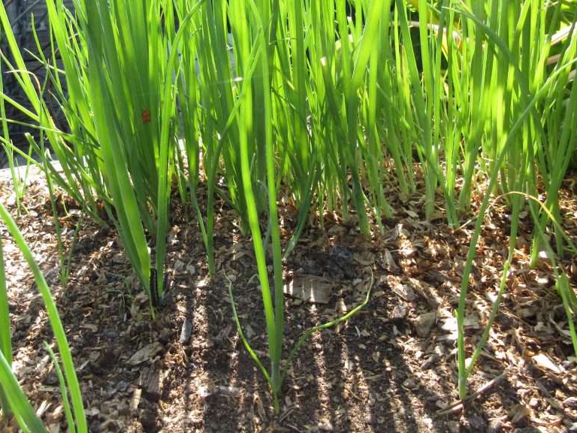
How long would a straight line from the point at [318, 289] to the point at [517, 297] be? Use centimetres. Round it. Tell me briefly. Around 13 centimetres.
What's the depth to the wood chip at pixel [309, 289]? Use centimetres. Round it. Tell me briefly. That's 51 centimetres.
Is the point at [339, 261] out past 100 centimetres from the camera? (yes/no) No
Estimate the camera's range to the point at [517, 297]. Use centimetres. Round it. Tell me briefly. The depth is 49 centimetres.
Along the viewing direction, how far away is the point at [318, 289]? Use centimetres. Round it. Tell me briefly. I'd say 51 centimetres.
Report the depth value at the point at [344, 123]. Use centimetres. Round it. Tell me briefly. 51 centimetres.
